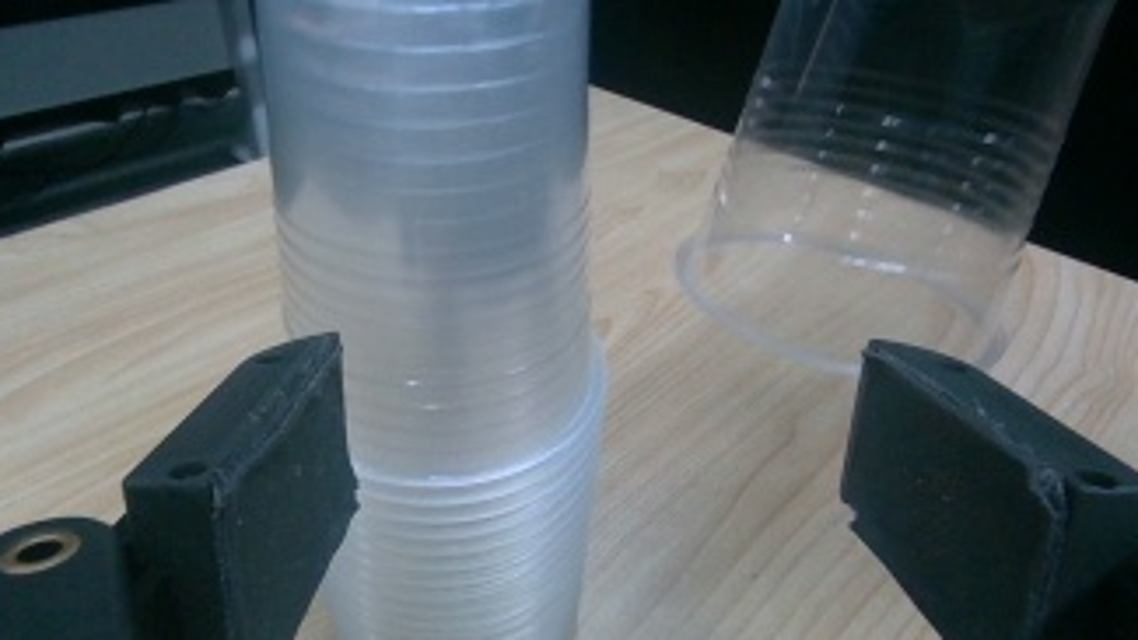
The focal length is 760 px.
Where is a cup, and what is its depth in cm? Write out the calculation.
Position in the image: (856, 246)
Edge pixels: (745, 109), (1034, 205)
Apparent size = √((1034 - 745)² + (205 - 109)²) = 305 px
Actual size ≈ 5.4 cm
Distance from the camera = focal length · actual size / apparent size = 760 · 5.4 / 305 = 13.5 cm
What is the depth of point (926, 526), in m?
0.087
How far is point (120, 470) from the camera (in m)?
0.260
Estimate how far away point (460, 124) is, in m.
0.109
